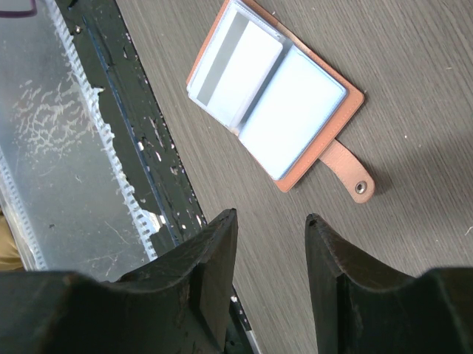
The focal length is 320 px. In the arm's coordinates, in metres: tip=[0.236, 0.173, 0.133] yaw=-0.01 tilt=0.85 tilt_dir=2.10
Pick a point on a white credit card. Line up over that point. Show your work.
White credit card: pixel (302, 96)
Going straight down, the gripper lands at: (347, 181)
Gap right in the picture ≈ -0.038 m
Gap up in the picture ≈ 0.066 m
Picture right, in the arm's axes = (cos(yaw), sin(yaw)) = (cos(-0.01), sin(-0.01)) = (1.000, -0.010)
Picture up, in the arm's axes = (-sin(yaw), cos(yaw)) = (0.010, 1.000)
Move = gap right × picture right + gap up × picture up = -0.038 × (1.000, -0.010) + 0.066 × (0.010, 1.000) = (-0.037, 0.066) m
Target = tip + move = (0.236, 0.173) + (-0.037, 0.066) = (0.199, 0.239) m
Length of the move = √((-0.037)² + 0.066²) = 0.076 m
Lined up already (within 0.02 m)? 0.076 ≥ 0.02, so no
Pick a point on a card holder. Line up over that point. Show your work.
Card holder: pixel (309, 140)
Going straight down, the gripper lands at: (347, 181)
Gap right in the picture ≈ -0.031 m
Gap up in the picture ≈ 0.031 m
Picture right, in the arm's axes = (cos(yaw), sin(yaw)) = (cos(-0.01), sin(-0.01)) = (1.000, -0.010)
Picture up, in the arm's axes = (-sin(yaw), cos(yaw)) = (0.010, 1.000)
Move = gap right × picture right + gap up × picture up = -0.031 × (1.000, -0.010) + 0.031 × (0.010, 1.000) = (-0.031, 0.031) m
Target = tip + move = (0.236, 0.173) + (-0.031, 0.031) = (0.205, 0.204) m
Length of the move = √((-0.031)² + 0.031²) = 0.044 m
Lined up already (within 0.02 m)? 0.044 ≥ 0.02, so no
